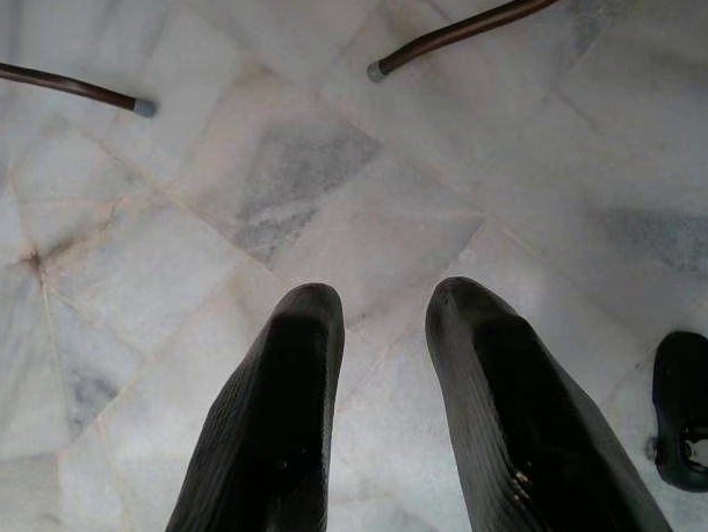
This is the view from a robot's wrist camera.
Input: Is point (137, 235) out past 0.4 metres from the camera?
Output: yes
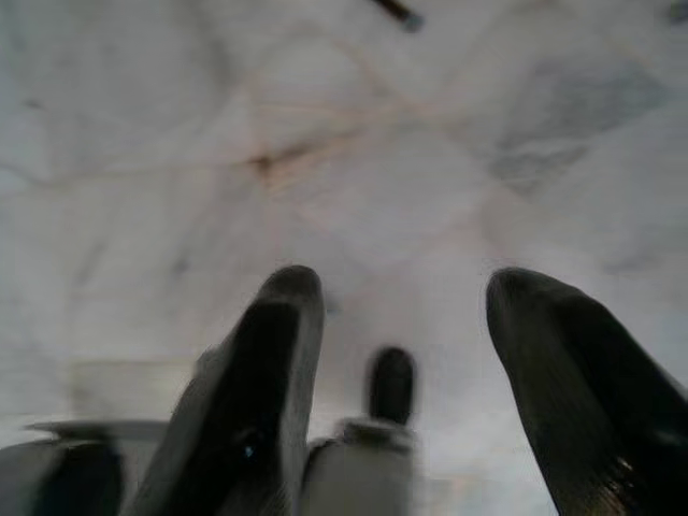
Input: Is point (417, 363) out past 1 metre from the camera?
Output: no
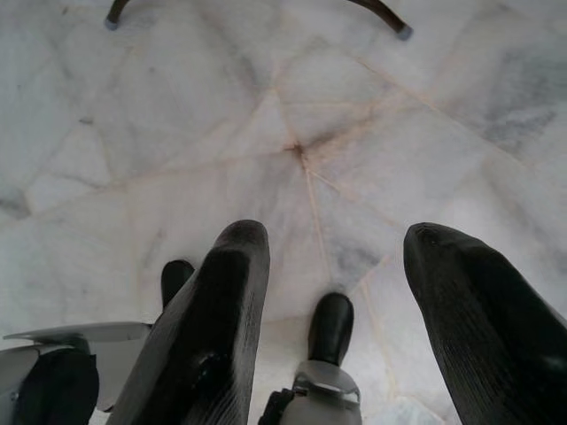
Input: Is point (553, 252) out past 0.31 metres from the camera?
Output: yes
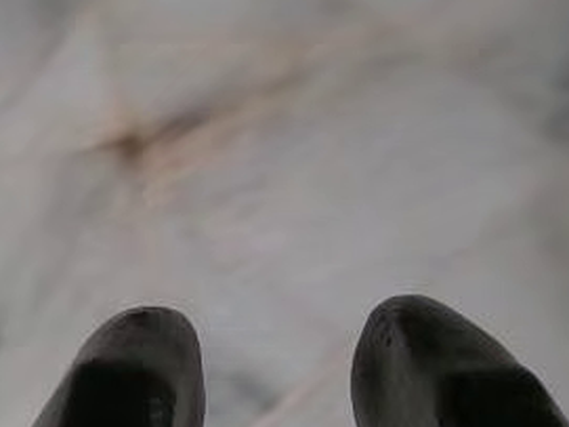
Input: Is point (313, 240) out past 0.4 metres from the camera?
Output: yes
